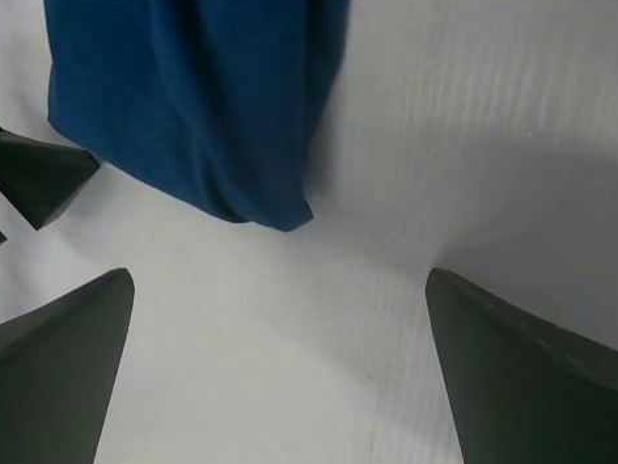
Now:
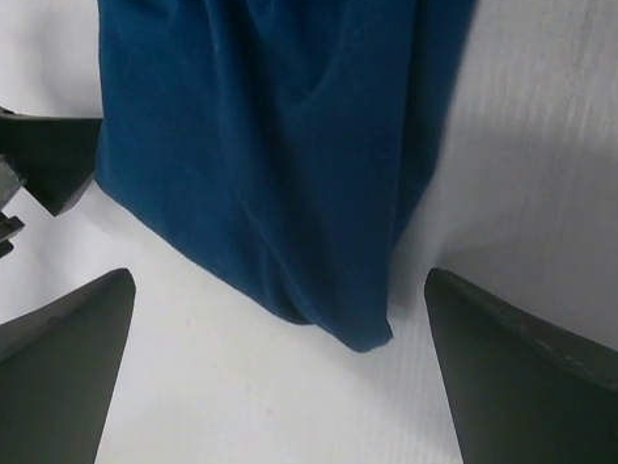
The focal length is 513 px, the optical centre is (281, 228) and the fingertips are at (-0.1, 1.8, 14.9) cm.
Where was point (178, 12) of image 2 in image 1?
out of view
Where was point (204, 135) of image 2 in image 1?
[139, 49]
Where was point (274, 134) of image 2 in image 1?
[197, 34]
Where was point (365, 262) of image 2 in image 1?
[282, 143]
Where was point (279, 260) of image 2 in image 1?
[211, 156]
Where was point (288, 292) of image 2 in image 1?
[220, 189]
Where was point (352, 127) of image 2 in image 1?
[262, 14]
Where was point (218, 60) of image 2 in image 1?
out of view
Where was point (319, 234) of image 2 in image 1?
[241, 123]
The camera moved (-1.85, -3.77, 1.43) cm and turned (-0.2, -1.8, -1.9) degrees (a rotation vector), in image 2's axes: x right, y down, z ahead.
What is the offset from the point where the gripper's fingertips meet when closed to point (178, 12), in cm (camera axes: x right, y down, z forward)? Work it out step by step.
Same point in image 1: out of view, so can't triangulate
Depth by eye ≈ 17.1 cm
Right of the camera = (x - centre x) · depth / focal length = (178 - 281) · 17.1 / 513 = -3.4 cm
Down from the camera = (y - centre y) · depth / focal length = (12 - 228) · 17.1 / 513 = -7.2 cm
Offset = (right, down, depth) - fingertips = (-3.4, -7.2, 17.1) - (-0.1, 1.8, 14.9) = (-3.3, -9.0, 2.2) cm
If I closed now, would that point be between the fingertips? no
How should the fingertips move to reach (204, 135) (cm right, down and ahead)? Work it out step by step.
Same point in image 1: (139, 49)
Lens distortion: small
Corrected for the turn = (139, 49) rotated by (0.2, 1.8, 1.9) degrees = (162, 44)
Shift in y = 44 - 135 = -91 px
Pixels from centre = 44 - 228 = -184 px
Depth = (focal length · move down - pixels from centre · move ahead) / shift = (513 · (-3.77) - (-184) · 1.43) / (-91) = (-1934.01 - (-263.12)) / (-91) = -1670.89 / (-91) = 18.4 cm
Right of the camera = (x - centre x) · depth / focal length = (204 - 281) · 18.4 / 513 = -2.8 cm
Down from the camera = (y - centre y) · depth / focal length = (135 - 228) · 18.4 / 513 = -3.3 cm
Offset = (right, down, depth) - fingertips = (-2.8, -3.3, 18.4) - (-0.1, 1.8, 14.9) = (-2.7, -5.1, 3.5) cm
If I closed now, would that point be between the fingertips? no
